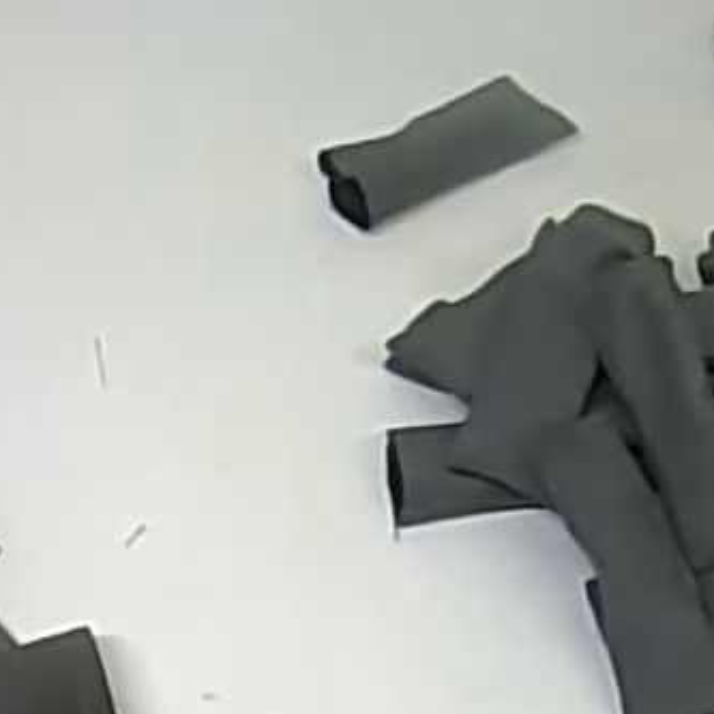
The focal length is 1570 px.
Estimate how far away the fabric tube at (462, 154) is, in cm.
64.6
